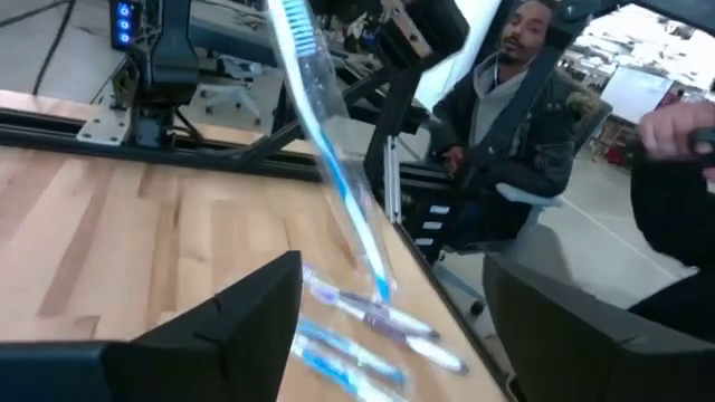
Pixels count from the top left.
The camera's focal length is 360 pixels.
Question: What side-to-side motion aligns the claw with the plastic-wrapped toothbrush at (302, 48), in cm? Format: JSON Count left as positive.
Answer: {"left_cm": 3.9}

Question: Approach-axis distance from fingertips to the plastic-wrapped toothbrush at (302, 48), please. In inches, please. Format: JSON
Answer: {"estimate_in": 3.6}

